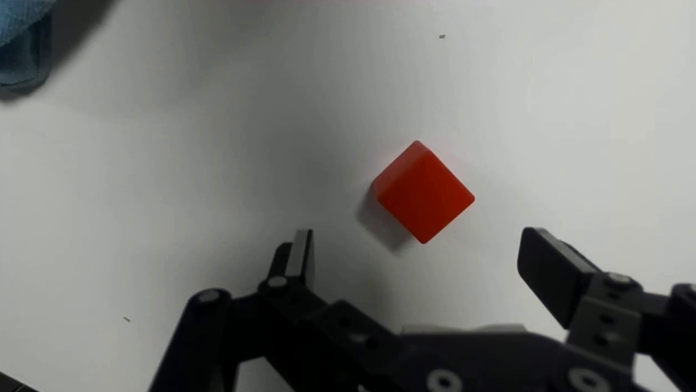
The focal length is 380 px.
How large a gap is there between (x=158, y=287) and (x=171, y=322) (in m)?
0.04

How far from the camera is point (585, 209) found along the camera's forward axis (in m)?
0.32

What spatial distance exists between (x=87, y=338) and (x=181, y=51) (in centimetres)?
27.7

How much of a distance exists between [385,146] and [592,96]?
161 mm

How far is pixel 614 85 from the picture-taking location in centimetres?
29.0

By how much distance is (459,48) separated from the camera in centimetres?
28.2

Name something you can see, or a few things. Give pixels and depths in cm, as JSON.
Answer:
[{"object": "orange block", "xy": [424, 196], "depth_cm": 26.2}]

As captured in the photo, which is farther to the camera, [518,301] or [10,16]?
[518,301]

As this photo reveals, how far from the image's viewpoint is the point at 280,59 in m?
0.28

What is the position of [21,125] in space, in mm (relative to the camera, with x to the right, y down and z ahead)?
(-259, -56, 295)

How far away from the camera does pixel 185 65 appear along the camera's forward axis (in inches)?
11.15

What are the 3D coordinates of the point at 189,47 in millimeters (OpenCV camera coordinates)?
(-118, -111, 280)

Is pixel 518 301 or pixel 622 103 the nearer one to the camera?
pixel 622 103

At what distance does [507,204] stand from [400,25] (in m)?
0.17

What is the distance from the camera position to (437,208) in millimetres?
265

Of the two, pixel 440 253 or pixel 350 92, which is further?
pixel 440 253

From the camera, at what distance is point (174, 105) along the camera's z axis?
0.29m

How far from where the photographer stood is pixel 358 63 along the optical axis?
0.28 meters
